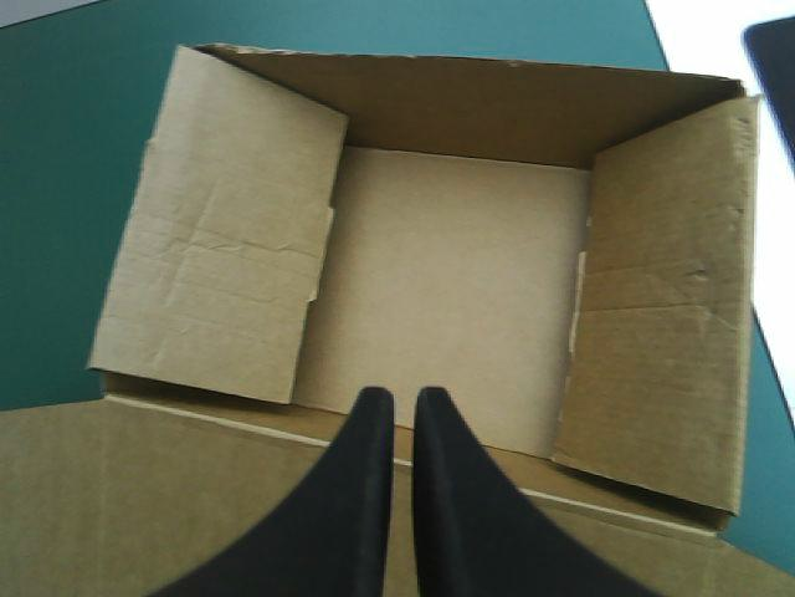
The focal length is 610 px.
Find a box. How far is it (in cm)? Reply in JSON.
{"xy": [517, 235], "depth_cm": 38.7}
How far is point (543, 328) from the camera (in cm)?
36.9
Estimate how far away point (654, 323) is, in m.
0.288
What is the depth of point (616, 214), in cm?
33.4
